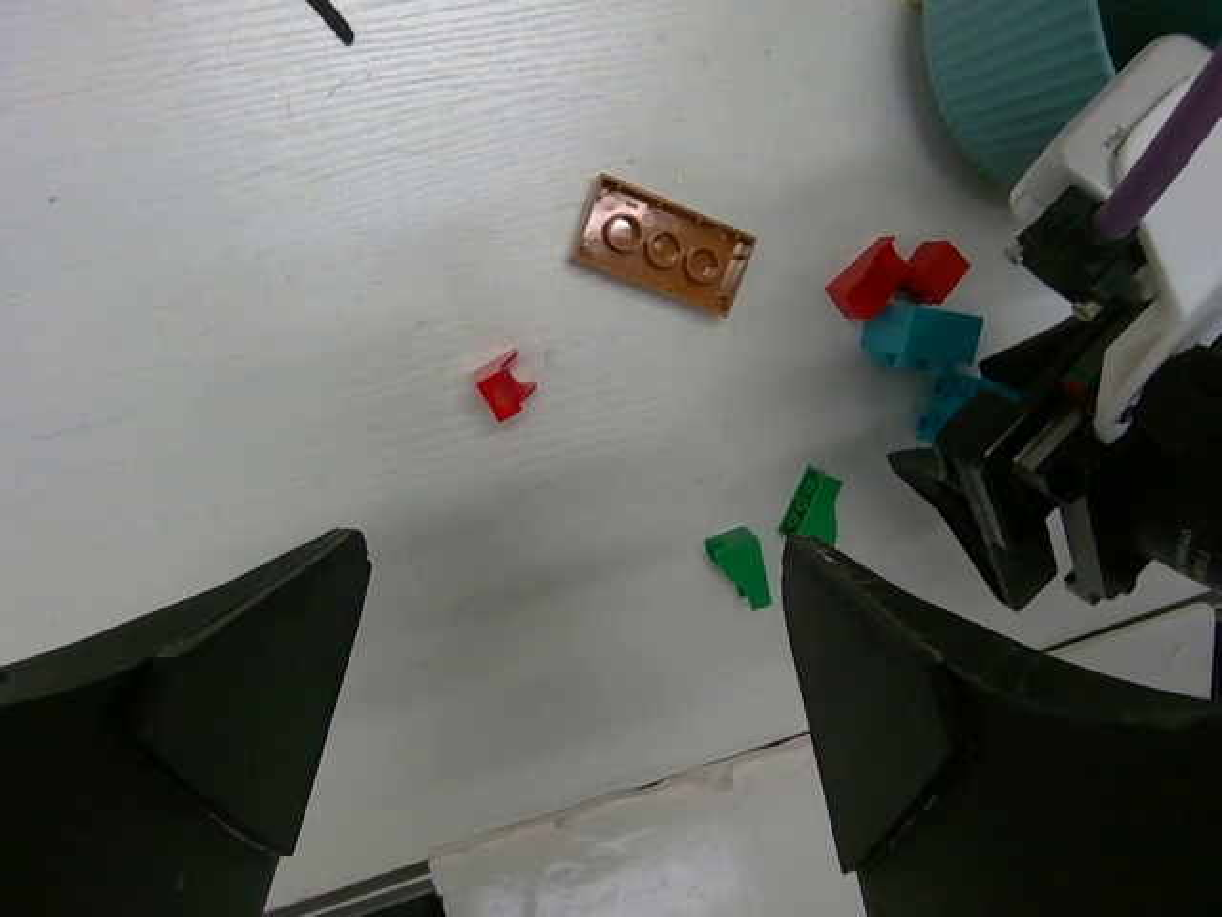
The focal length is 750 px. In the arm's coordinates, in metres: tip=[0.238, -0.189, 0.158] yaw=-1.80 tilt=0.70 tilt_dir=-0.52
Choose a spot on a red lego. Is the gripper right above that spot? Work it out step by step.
Red lego: pixel (499, 386)
Where the gripper would land: (496, 426)
Error right in the picture ≈ -0.001 m
Error up in the picture ≈ 0.018 m
Picture right, in the arm's axes = (cos(yaw), sin(yaw)) = (cos(-1.80), sin(-1.80)) = (-0.227, -0.974)
Picture up, in the arm's axes = (-sin(yaw), cos(yaw)) = (0.974, -0.227)
Move = error right × picture right + error up × picture up = -0.001 × (-0.227, -0.974) + 0.018 × (0.974, -0.227) = (0.018, -0.003) m
Target = tip + move = (0.238, -0.189) + (0.018, -0.003) = (0.256, -0.192) m
Distance to move = √(0.018² + (-0.003)²) = 0.018 m
Lined up (within 0.02 m)? 0.018 < 0.02, so yes
